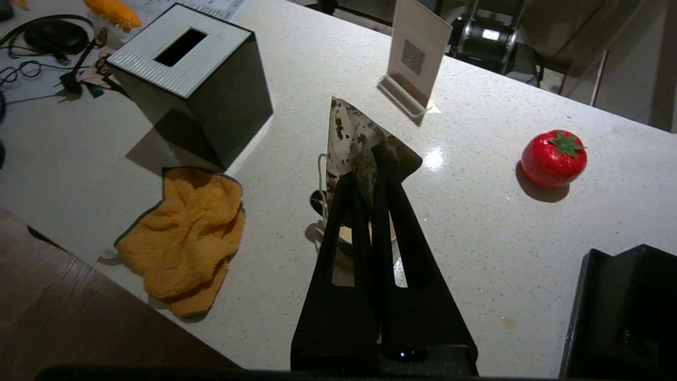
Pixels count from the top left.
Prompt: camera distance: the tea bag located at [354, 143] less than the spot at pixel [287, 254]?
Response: yes

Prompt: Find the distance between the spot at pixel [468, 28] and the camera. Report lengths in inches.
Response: 49.3 in

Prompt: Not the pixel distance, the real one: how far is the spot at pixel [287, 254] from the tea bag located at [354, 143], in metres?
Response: 0.367 m

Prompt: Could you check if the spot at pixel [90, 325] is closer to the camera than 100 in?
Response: yes

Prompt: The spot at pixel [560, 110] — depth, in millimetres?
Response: 562 mm

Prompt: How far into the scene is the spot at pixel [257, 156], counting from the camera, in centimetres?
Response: 53.2 cm

